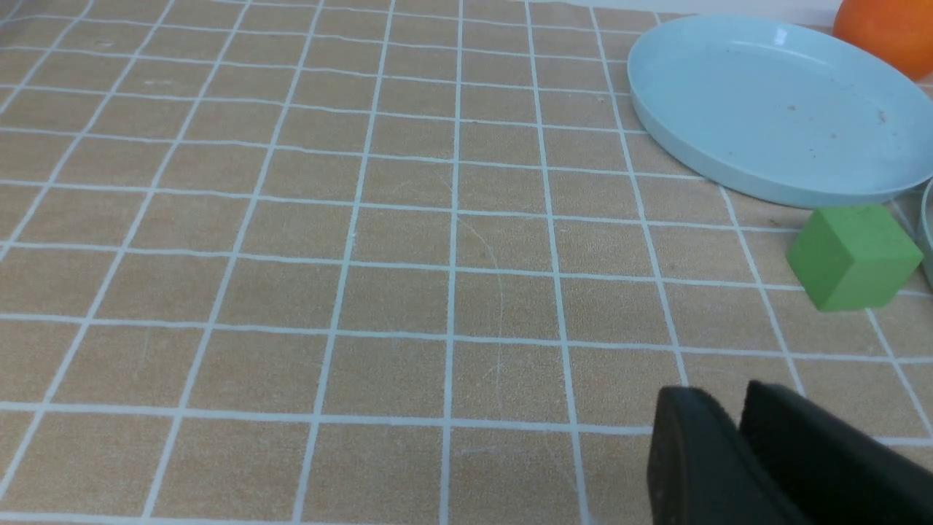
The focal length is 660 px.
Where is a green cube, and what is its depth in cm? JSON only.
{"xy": [853, 254], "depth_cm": 26.7}
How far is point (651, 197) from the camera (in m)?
0.331
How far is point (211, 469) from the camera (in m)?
0.207
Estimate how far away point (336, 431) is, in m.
0.221
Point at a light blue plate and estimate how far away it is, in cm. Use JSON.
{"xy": [775, 108], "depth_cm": 39.9}
